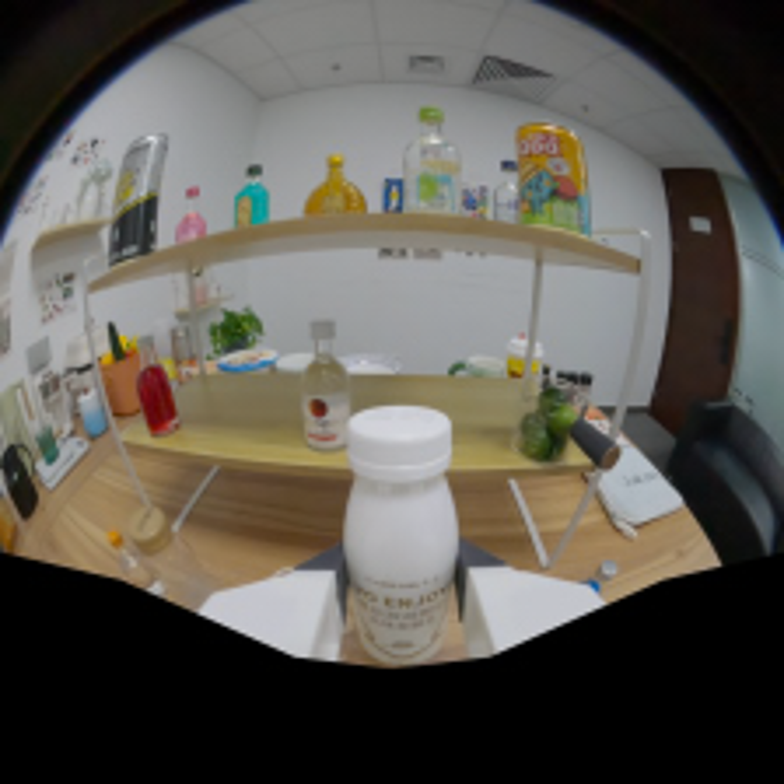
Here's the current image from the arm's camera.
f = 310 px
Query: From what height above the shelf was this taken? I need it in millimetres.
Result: 141 millimetres.
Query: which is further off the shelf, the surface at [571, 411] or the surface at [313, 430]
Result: The surface at [571, 411].
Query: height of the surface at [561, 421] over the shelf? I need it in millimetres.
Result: 40 millimetres.
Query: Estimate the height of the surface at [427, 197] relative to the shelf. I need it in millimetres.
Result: 185 millimetres.
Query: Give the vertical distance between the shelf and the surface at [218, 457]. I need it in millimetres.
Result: 0 millimetres.
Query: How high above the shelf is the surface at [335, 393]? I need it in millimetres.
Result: 52 millimetres.
